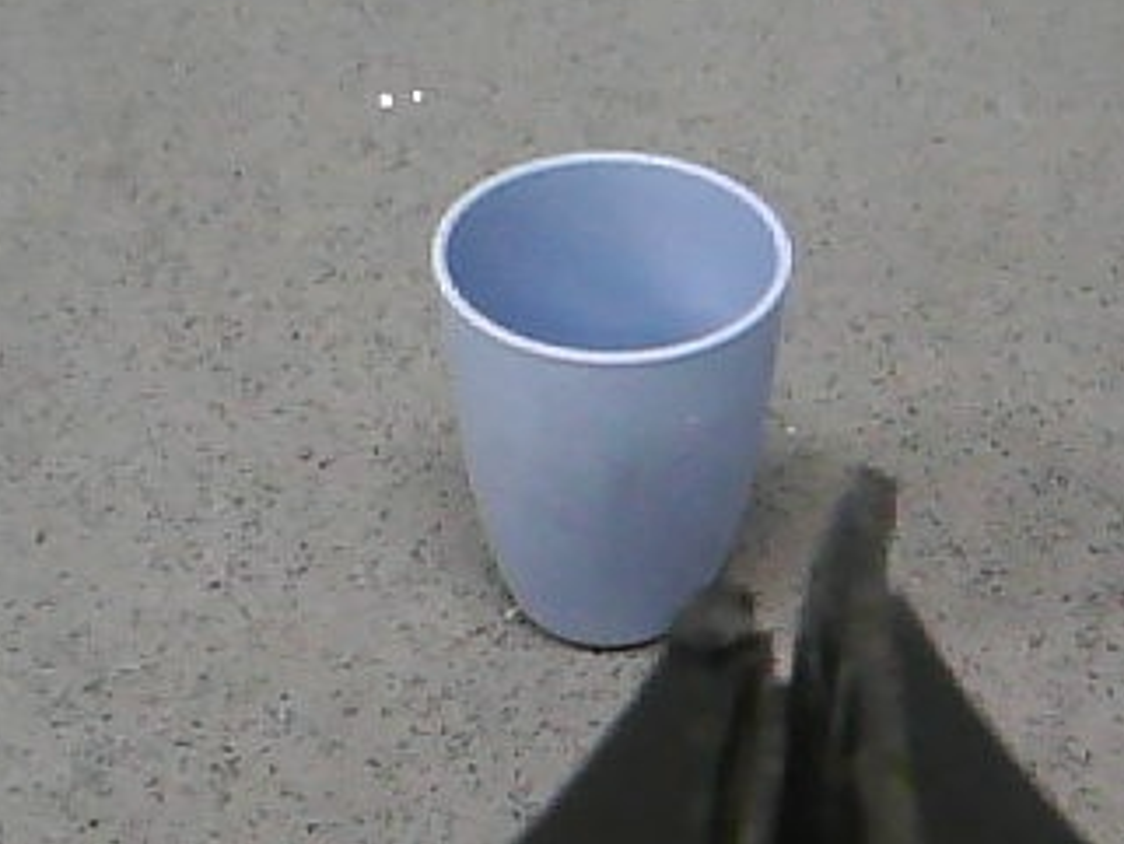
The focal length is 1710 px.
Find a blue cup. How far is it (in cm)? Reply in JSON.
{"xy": [614, 285], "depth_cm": 42.9}
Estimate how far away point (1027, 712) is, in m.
0.418
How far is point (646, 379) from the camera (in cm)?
35.3
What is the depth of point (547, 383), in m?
0.355
